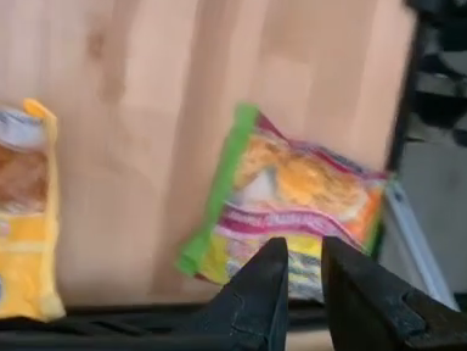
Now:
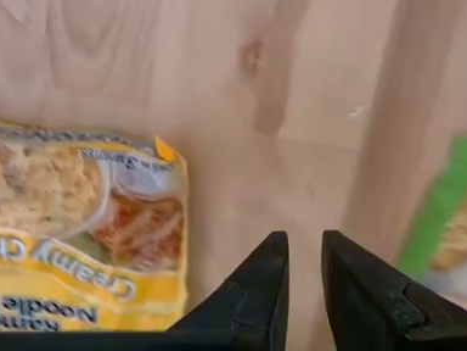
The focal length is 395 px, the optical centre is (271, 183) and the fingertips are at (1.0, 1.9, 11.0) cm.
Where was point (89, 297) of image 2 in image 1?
out of view
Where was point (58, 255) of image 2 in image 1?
out of view
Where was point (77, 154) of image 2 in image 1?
out of view
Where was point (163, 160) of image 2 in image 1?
[35, 116]
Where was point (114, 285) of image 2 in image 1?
out of view
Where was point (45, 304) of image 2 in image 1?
out of view
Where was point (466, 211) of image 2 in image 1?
[248, 149]
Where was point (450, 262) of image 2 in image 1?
[243, 182]
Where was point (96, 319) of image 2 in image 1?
out of view
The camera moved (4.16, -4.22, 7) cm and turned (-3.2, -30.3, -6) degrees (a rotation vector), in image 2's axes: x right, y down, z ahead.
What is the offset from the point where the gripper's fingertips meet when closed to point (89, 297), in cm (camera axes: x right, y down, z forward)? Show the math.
Same point in image 1: out of view, so can't triangulate
Depth by eye ~ 16.2 cm
Right of the camera = (x - centre x) * depth / focal length = (89 - 271) * 16.2 / 395 = -7.5 cm
Down from the camera = (y - centre y) * depth / focal length = (297 - 183) * 16.2 / 395 = 4.7 cm
From the fingertips = (right, down, depth) - fingertips = (-7.5, 4.7, 16.2) - (1.0, 1.9, 11.0) = (-8.5, 2.8, 5.2) cm
Would closing now pinch that exact spot? no
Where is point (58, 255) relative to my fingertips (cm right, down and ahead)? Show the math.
Same point in image 1: out of view, so can't triangulate
Depth by eye ~ 15.7 cm
Right of the camera = (x - centre x) * depth / focal length = (58 - 271) * 15.7 / 395 = -8.5 cm
Down from the camera = (y - centre y) * depth / focal length = (255 - 183) * 15.7 / 395 = 2.9 cm
From the fingertips = (right, down, depth) - fingertips = (-8.5, 2.9, 15.7) - (1.0, 1.9, 11.0) = (-9.5, 1.0, 4.7) cm
Would closing now pinch that exact spot? no
